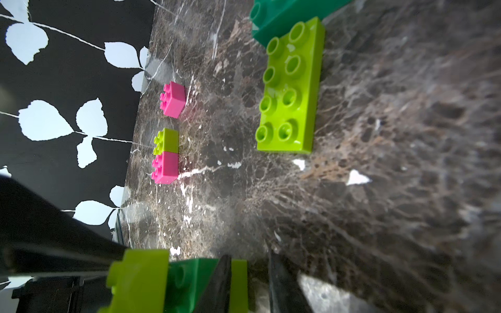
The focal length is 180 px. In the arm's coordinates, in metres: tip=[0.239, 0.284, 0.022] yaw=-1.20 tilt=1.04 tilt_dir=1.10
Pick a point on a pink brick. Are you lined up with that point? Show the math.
Pink brick: pixel (173, 99)
Spot straight below the gripper: (266, 257)
Offset right in the picture ≈ -0.141 m
Offset up in the picture ≈ 0.153 m
Picture right, in the arm's axes = (cos(yaw), sin(yaw)) = (cos(-1.20), sin(-1.20)) = (0.362, -0.932)
Picture up, in the arm's axes = (-sin(yaw), cos(yaw)) = (0.932, 0.362)
Move = offset right × picture right + offset up × picture up = -0.141 × (0.362, -0.932) + 0.153 × (0.932, 0.362) = (0.092, 0.187) m
New position = tip + move = (0.239, 0.284) + (0.092, 0.187) = (0.331, 0.471) m
Length of the move = √(0.092² + 0.187²) = 0.208 m
Lined up (within 0.02 m)? 0.208 ≥ 0.02, so no
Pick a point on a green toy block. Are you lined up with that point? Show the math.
Green toy block: pixel (291, 77)
Spot straight below the gripper: (266, 257)
Offset right in the picture ≈ 0.033 m
Offset up in the picture ≈ 0.088 m
Picture right, in the arm's axes = (cos(yaw), sin(yaw)) = (cos(-1.20), sin(-1.20)) = (0.362, -0.932)
Picture up, in the arm's axes = (-sin(yaw), cos(yaw)) = (0.932, 0.362)
Move = offset right × picture right + offset up × picture up = 0.033 × (0.362, -0.932) + 0.088 × (0.932, 0.362) = (0.094, 0.001) m
New position = tip + move = (0.239, 0.284) + (0.094, 0.001) = (0.333, 0.285) m
Length of the move = √(0.094² + 0.001²) = 0.094 m
Lined up (within 0.02 m)? 0.094 ≥ 0.02, so no
